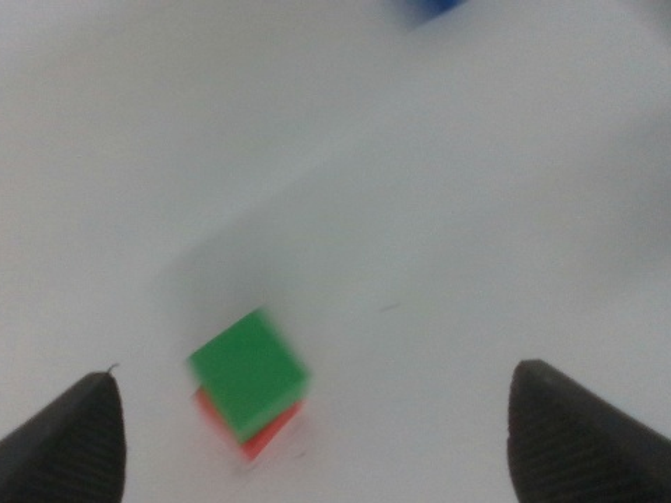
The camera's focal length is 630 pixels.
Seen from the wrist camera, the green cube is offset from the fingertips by 3 cm left.
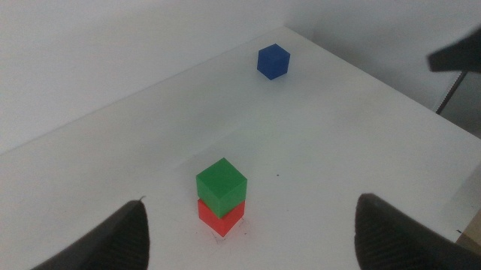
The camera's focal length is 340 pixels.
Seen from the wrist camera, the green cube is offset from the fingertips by 3 cm left.
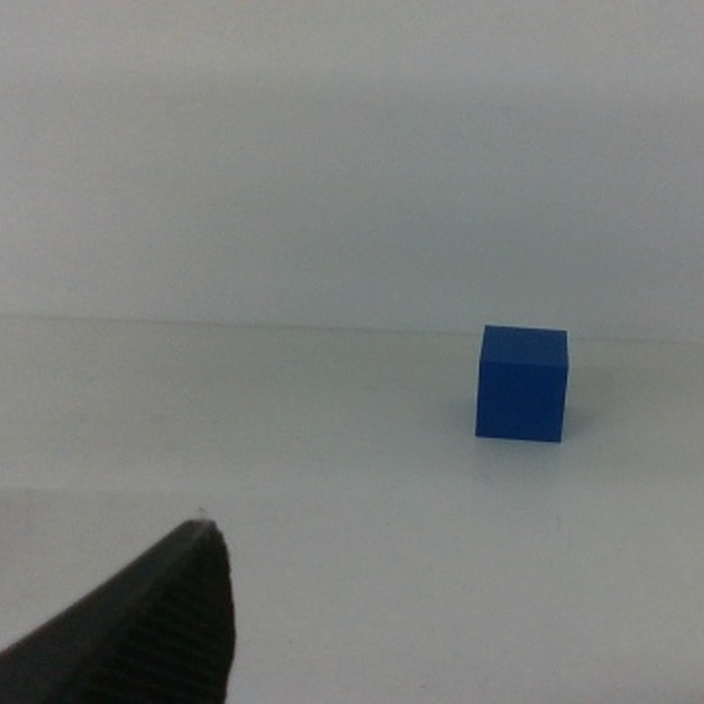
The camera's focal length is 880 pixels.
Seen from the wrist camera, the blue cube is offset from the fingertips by 3 cm right.
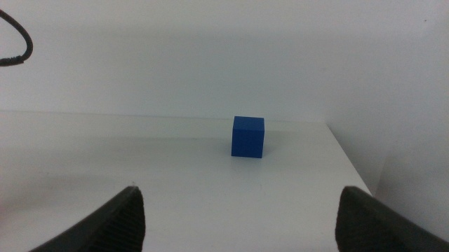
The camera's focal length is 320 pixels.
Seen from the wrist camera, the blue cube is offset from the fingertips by 3 cm right.
